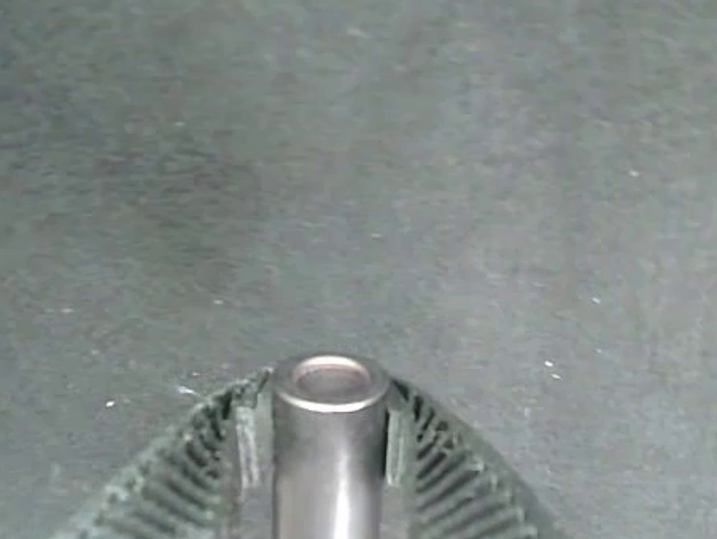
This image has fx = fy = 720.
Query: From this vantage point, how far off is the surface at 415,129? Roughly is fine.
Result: Roughly 0.17 meters.
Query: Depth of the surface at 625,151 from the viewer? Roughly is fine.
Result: Roughly 0.17 meters.
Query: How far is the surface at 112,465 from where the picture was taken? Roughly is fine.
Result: Roughly 0.19 meters.
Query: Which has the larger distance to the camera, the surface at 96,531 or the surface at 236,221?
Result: The surface at 236,221.
